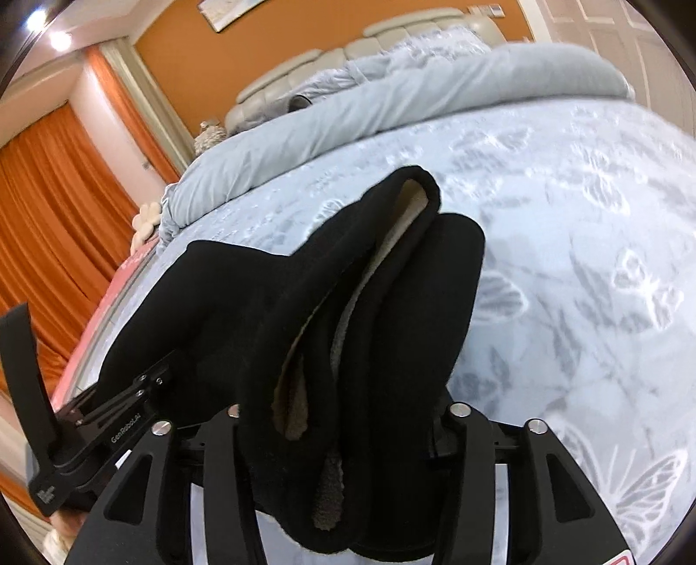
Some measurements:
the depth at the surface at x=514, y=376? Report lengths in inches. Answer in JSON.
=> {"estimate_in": 4.9}
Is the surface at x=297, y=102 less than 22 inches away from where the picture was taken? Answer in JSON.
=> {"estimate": false}
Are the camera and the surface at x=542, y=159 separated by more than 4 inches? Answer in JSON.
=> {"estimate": true}
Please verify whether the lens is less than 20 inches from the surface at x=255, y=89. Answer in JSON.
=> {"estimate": false}
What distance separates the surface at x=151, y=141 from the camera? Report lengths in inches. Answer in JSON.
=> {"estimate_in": 51.6}
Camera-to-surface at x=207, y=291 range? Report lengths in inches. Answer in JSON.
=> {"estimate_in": 8.5}
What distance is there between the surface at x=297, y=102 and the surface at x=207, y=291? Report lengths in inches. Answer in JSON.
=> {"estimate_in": 42.1}
